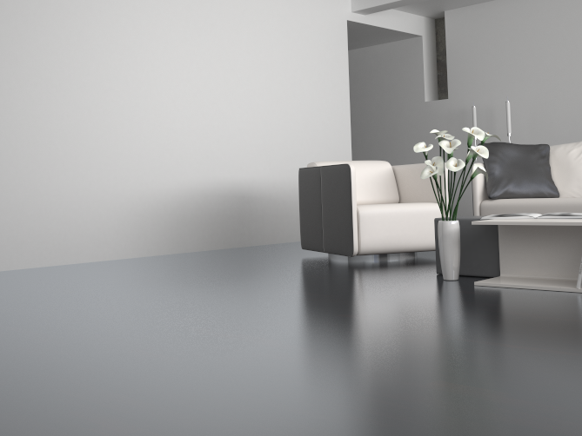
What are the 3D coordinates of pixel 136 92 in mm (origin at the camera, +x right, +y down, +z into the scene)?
(-1234, -1000, 6000)

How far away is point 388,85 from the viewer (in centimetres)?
932

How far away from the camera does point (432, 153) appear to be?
29.4ft

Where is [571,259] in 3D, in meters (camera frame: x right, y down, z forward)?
(1.37, 0.20, 3.82)

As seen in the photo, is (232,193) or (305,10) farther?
(305,10)

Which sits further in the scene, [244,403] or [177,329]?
[177,329]

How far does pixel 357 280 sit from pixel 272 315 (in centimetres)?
119

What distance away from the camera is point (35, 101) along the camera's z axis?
5365 mm

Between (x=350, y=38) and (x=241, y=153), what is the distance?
9.34ft

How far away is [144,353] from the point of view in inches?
95.8

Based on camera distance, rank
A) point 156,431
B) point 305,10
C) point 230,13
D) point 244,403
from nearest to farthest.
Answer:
point 156,431 → point 244,403 → point 230,13 → point 305,10

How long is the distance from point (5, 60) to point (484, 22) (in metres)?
5.33

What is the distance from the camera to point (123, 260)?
5.84 meters

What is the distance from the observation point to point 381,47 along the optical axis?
30.7 feet

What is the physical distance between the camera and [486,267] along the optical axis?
4.16m

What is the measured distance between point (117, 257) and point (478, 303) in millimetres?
3363

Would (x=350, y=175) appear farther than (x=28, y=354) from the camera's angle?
Yes

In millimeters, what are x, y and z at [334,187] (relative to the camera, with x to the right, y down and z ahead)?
(294, -212, 5217)

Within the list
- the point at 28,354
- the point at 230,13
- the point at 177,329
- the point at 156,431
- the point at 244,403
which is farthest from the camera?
the point at 230,13

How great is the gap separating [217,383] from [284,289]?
1.85 m

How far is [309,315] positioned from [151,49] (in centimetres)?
370

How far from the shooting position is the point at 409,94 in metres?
9.13

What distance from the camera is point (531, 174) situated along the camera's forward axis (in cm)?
584
